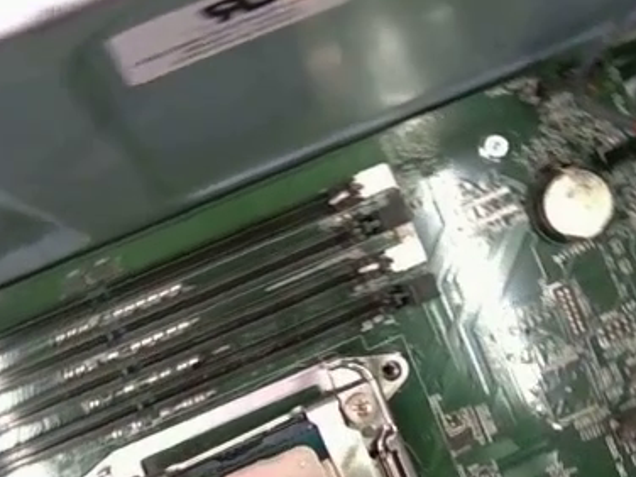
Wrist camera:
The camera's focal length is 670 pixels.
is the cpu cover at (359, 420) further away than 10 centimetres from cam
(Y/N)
Y
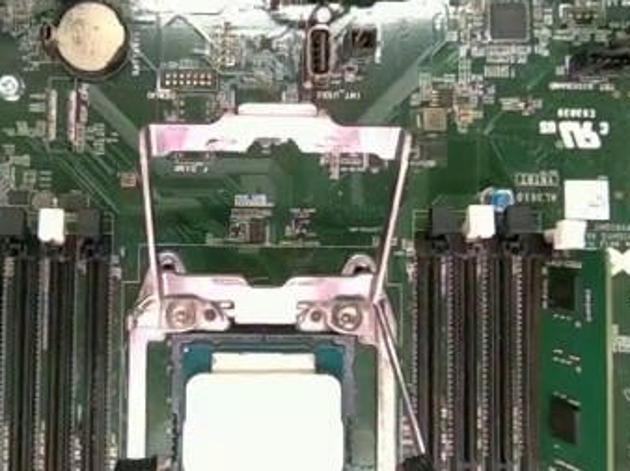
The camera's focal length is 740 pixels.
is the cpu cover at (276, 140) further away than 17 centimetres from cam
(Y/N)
Y
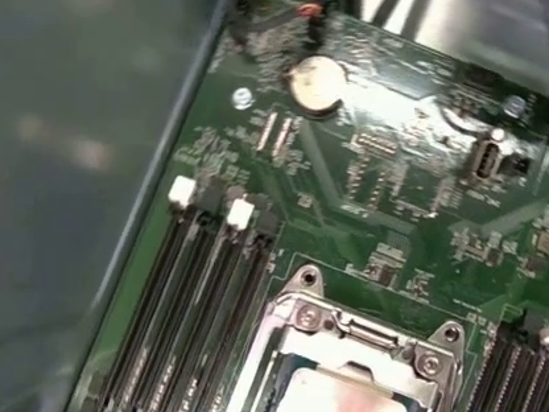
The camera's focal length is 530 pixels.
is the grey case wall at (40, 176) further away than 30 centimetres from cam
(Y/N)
N
